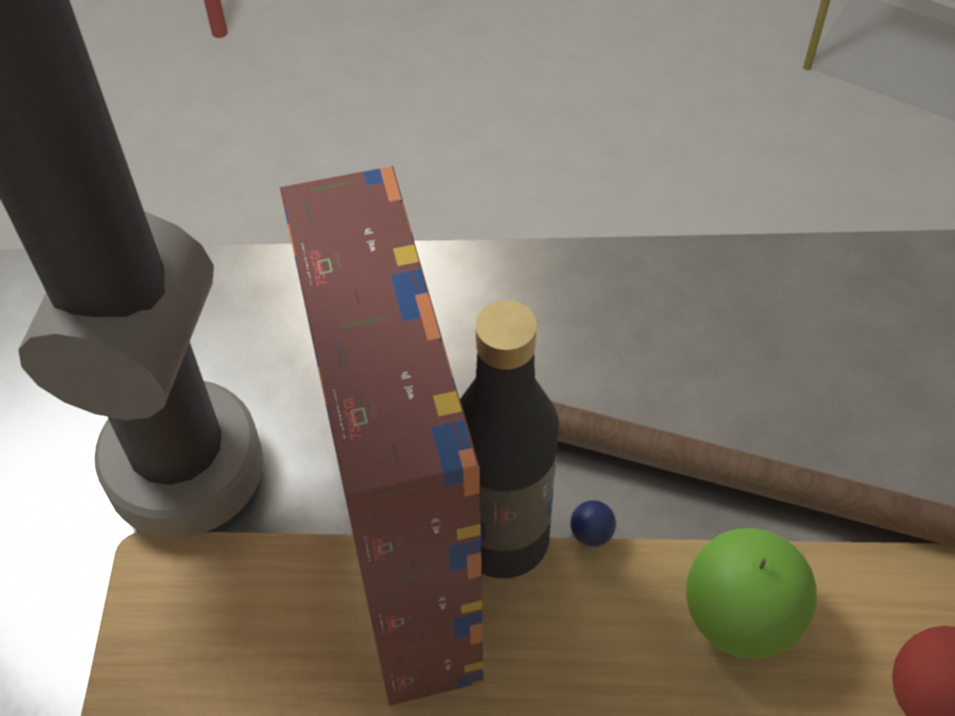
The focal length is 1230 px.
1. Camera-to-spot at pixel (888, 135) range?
The z-distance from the camera to the spot at pixel (888, 135) is 1967mm.
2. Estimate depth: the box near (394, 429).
In this image, the depth of the box near (394, 429) is roughly 532mm.
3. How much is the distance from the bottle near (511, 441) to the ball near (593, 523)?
The real-world distance between the bottle near (511, 441) and the ball near (593, 523) is approximately 141mm.
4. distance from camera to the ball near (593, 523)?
The image puts the ball near (593, 523) at a depth of 767mm.
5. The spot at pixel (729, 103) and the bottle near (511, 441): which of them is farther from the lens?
Of the spot at pixel (729, 103) and the bottle near (511, 441), the one farther from the camera is the spot at pixel (729, 103).
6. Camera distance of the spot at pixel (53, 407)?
The distance from the camera to the spot at pixel (53, 407) is 855mm.
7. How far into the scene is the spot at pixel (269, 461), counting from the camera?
The range from the camera to the spot at pixel (269, 461) is 829mm.
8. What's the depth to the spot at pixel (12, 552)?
Along the camera's viewing axis, the spot at pixel (12, 552) is 793mm out.
